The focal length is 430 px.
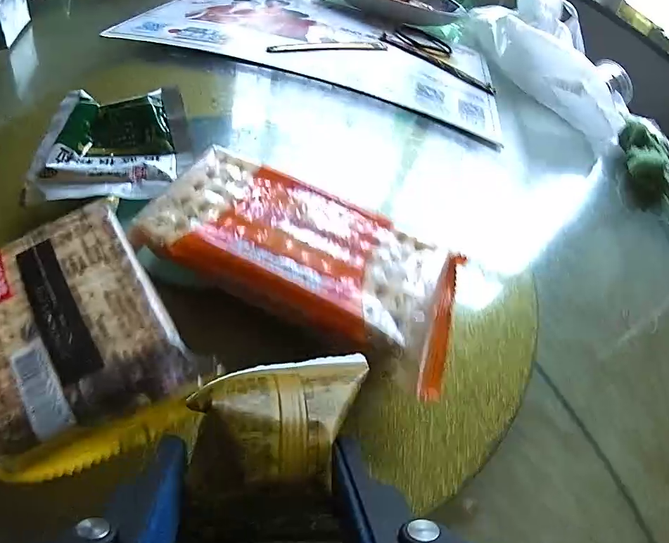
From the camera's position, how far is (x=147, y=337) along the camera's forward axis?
11.6cm

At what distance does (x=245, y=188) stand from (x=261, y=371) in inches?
3.13

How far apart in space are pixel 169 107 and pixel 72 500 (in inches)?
6.94

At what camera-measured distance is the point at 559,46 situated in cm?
32.7

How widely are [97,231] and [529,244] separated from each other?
0.22 meters

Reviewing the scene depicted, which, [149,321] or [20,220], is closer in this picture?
[149,321]

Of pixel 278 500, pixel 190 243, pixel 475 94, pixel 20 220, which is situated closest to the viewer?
pixel 278 500

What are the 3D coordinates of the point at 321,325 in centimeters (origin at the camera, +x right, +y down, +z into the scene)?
(-0.4, 1.7, 13.8)

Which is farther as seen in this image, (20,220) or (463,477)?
(20,220)

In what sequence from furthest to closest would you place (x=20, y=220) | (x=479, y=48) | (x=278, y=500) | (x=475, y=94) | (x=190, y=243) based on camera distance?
(x=479, y=48) > (x=475, y=94) > (x=20, y=220) > (x=190, y=243) > (x=278, y=500)

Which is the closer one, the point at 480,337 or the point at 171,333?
the point at 171,333

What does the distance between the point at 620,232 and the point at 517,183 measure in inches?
4.26

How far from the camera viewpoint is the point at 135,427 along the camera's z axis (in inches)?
4.22

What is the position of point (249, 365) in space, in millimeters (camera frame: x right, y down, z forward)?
(-29, 32, 145)

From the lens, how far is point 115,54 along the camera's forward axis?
270 mm

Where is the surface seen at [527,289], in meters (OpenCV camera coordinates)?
(0.101, 0.006, 0.210)

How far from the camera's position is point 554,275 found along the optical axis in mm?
227

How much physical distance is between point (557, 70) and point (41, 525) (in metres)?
0.46

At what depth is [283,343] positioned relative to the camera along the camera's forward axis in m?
0.15

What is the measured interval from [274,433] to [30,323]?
3.25 inches

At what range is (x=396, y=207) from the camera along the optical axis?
21.6cm

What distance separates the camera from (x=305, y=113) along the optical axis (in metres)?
0.25

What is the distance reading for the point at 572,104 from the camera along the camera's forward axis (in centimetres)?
33.5
